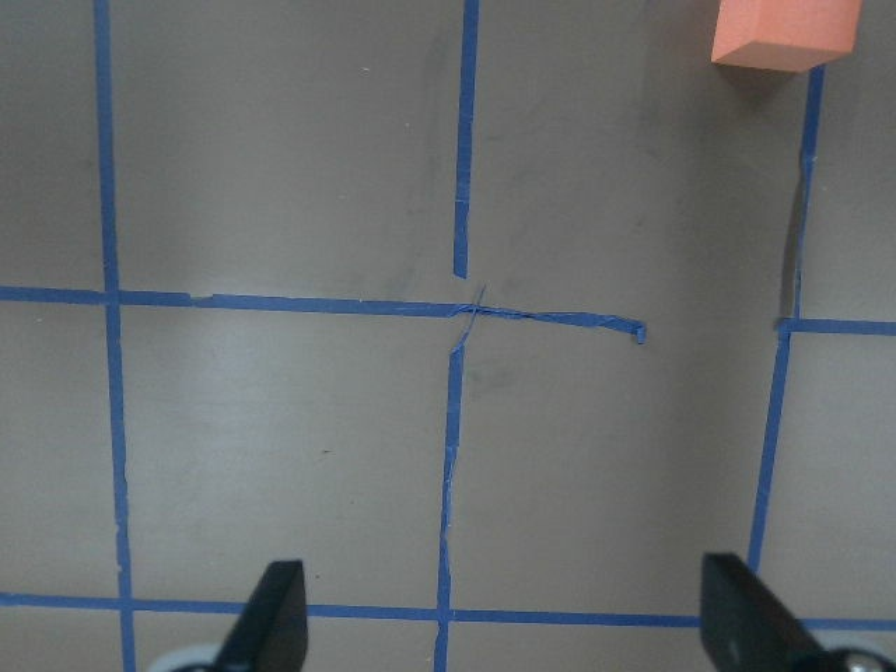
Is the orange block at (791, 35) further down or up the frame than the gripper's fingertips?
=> In the frame, the orange block at (791, 35) appears further up.
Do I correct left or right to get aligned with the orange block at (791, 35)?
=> Pretty sure it's right.
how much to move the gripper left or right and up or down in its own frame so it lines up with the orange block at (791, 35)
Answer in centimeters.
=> Go 18.5 centimeters right and 21.1 centimeters up.
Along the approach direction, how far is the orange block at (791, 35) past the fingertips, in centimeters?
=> Looks like 24.2 centimeters.
